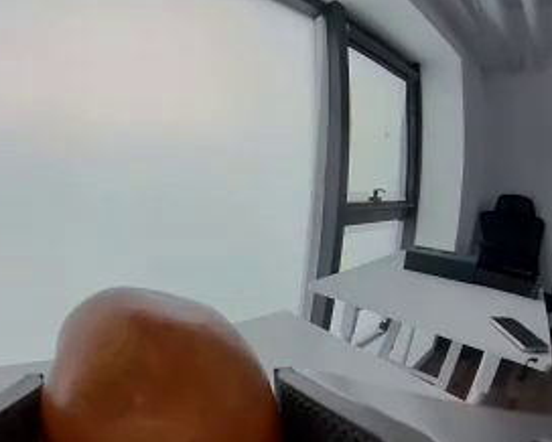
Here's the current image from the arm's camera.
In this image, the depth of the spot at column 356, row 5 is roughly 45.4 inches.
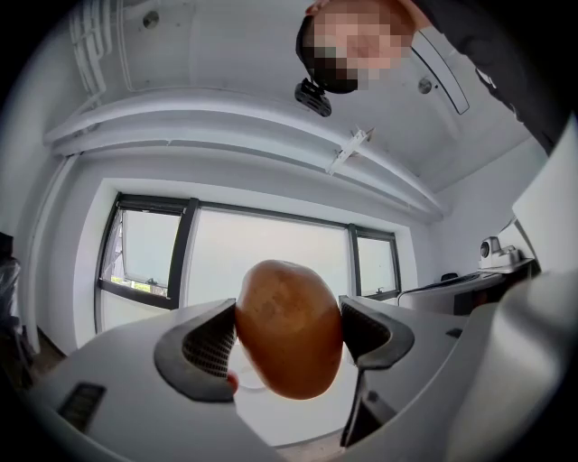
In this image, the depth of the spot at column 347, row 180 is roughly 44.6 inches.
